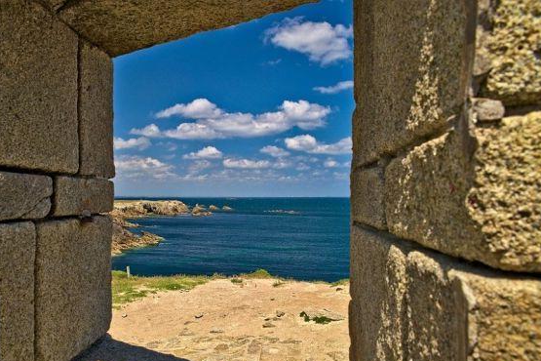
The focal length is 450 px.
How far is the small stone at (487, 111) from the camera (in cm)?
100.3
